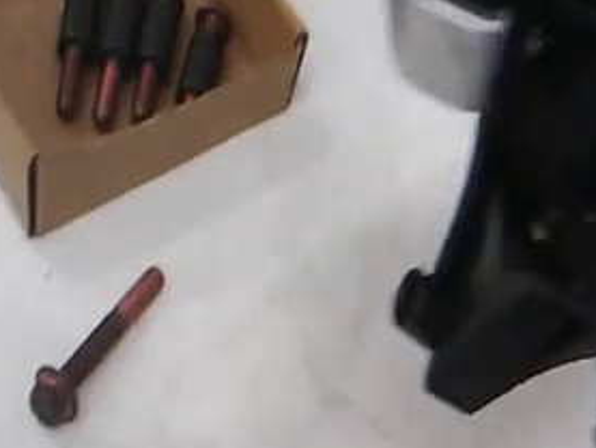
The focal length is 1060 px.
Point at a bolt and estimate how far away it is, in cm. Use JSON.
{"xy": [57, 386], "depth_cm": 35.7}
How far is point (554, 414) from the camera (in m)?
0.417
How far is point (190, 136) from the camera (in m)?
0.428
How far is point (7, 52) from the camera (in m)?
0.451
